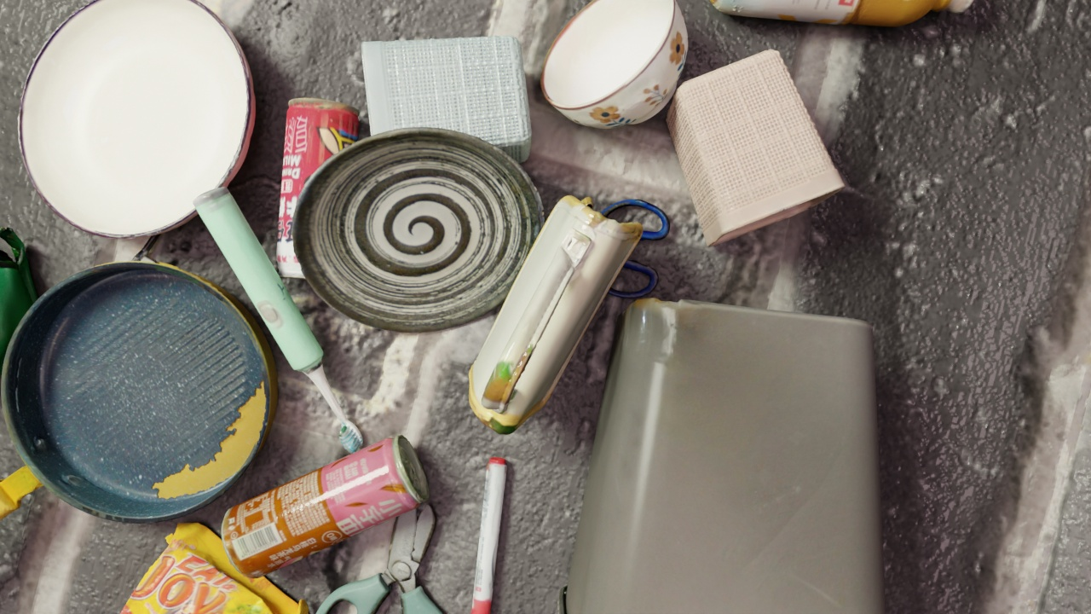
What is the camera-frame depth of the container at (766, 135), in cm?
57.5
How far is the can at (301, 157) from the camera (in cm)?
59.7
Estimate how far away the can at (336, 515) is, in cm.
59.5
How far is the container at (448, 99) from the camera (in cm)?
57.8
